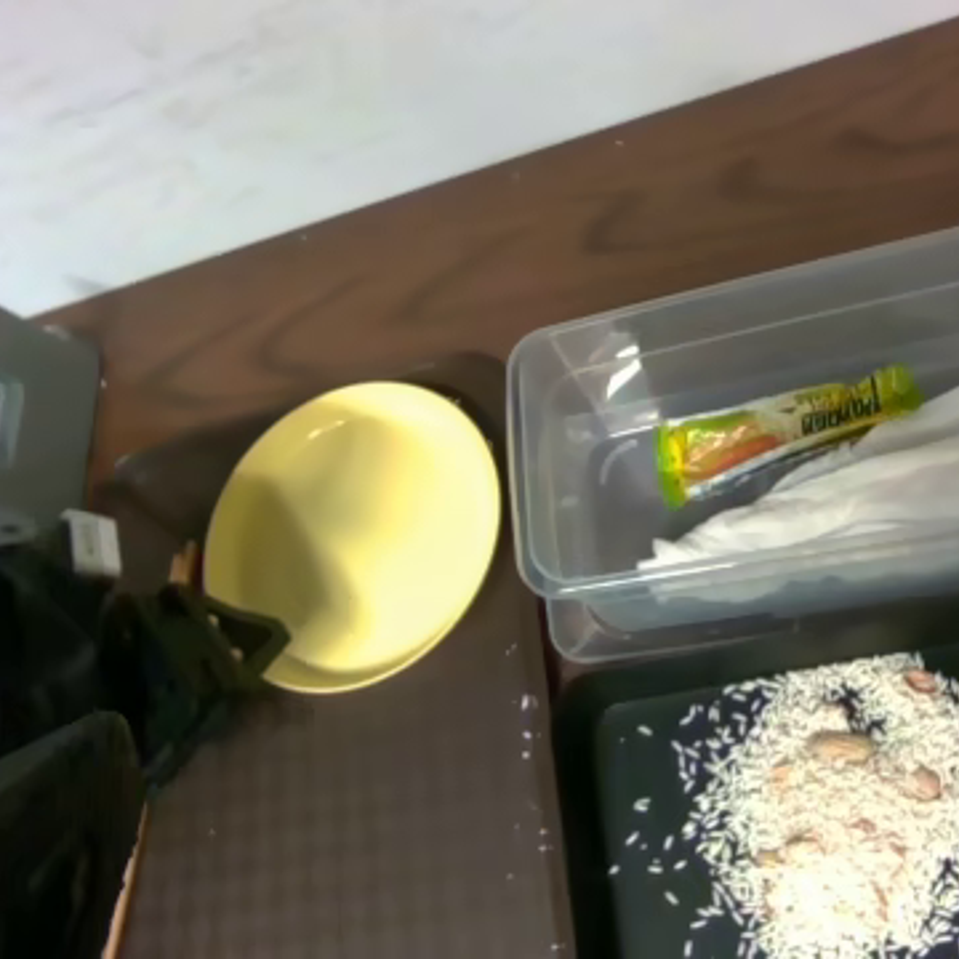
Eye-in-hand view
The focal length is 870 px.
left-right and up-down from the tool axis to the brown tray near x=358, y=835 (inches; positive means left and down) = (+4.0, +10.8)
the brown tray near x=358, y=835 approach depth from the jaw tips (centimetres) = 24.7
